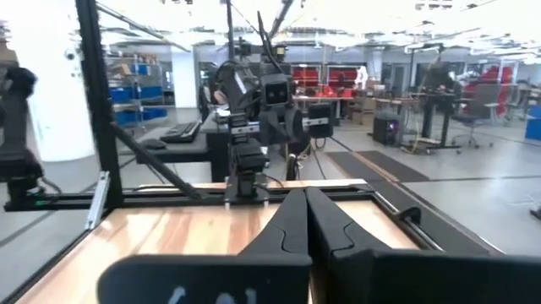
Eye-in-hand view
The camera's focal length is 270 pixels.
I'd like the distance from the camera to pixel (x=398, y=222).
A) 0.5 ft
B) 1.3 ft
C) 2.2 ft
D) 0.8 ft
C
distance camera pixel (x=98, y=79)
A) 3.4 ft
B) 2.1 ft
B
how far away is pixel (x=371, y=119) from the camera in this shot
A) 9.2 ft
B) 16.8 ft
B
